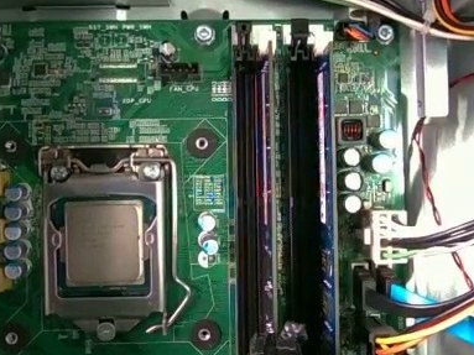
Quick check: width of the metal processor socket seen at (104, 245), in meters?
roughly 0.050 meters

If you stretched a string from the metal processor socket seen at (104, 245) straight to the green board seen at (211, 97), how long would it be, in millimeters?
The distance is about 71 millimeters.

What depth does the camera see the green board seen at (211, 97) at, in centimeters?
It's about 19.6 centimeters away.

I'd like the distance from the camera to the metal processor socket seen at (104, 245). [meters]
Roughly 0.188 meters.

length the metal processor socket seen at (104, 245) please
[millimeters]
73 millimeters or so.

